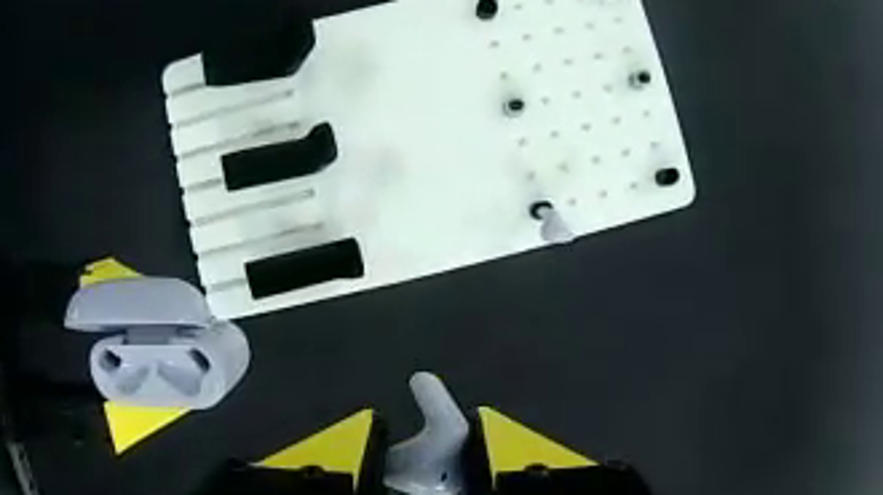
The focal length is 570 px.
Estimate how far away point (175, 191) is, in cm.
31.4
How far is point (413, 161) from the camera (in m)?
0.314
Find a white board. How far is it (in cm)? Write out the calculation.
Position in the image: (440, 175)
Endpoints: (400, 2), (454, 269)
Apparent span = sqrt((454 - 400)**2 + (269 - 2)**2) = 272 px
Actual span ~ 15.8 cm
Distance = focal length * actual span / apparent span = 570 * 15.8 / 272 = 33.1 cm
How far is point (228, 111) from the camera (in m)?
0.309
